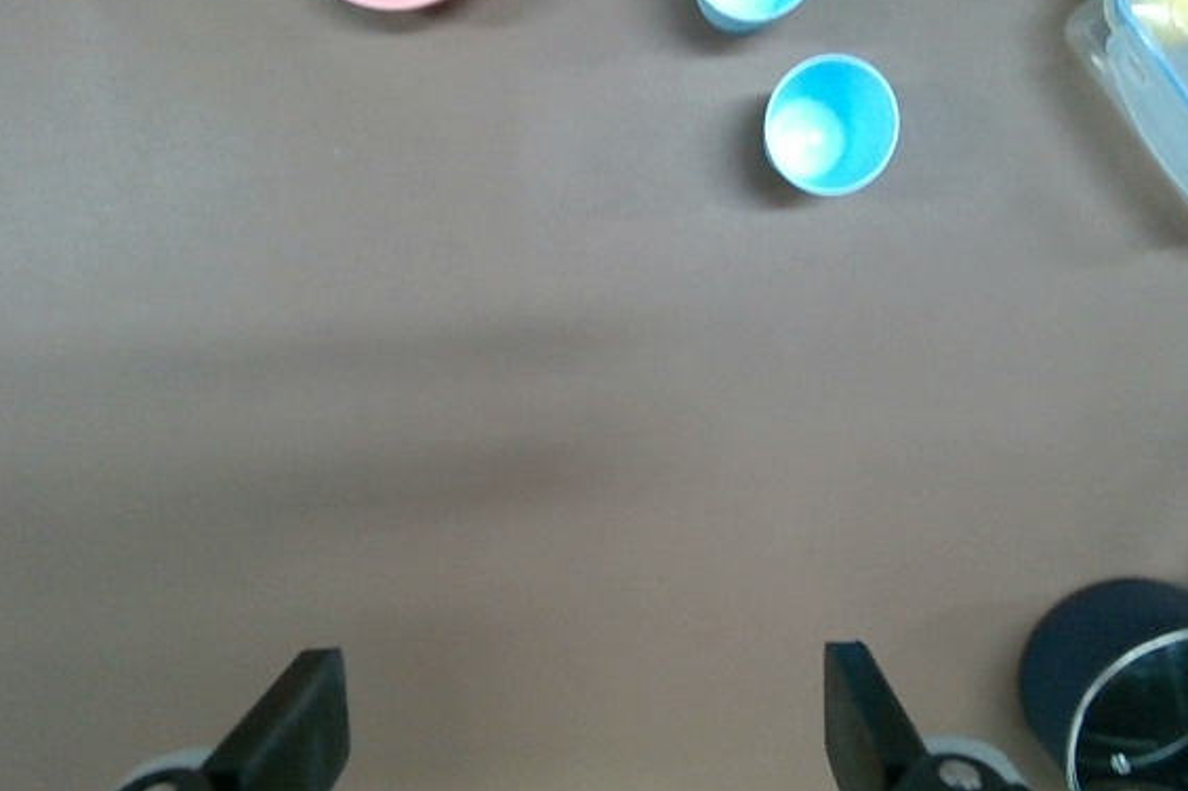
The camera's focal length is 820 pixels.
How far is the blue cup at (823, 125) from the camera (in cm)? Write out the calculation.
True size ~ 8.7 cm
Edge pixels: (766, 125), (898, 125)
Size in the image = 898 - 766 = 132 px
Distance = focal length * true size / size in the image = 820 * 8.7 / 132 = 54.0 cm
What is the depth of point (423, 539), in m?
0.59
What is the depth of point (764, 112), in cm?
53.9
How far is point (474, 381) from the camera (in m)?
0.57
